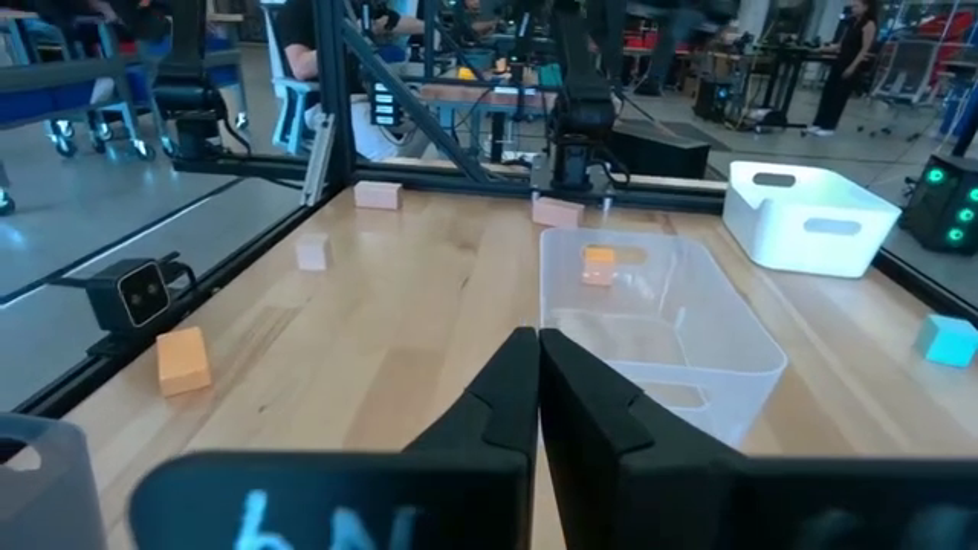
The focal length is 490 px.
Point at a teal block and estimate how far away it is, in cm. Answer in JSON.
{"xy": [945, 344], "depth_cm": 41.8}
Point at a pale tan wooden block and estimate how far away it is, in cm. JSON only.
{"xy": [375, 193], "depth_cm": 68.8}
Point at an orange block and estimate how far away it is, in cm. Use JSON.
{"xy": [181, 352], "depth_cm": 35.7}
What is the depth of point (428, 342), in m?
0.411
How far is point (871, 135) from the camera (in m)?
4.044
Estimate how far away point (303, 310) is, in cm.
44.5
